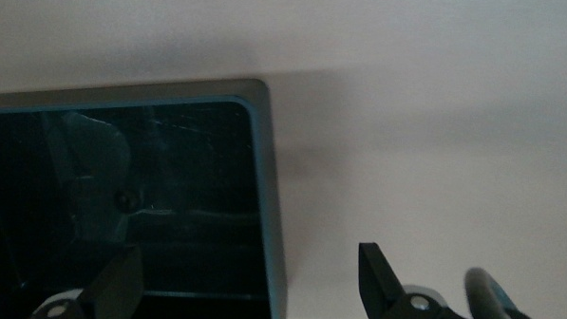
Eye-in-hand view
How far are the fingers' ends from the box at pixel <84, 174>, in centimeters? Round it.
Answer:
26 cm
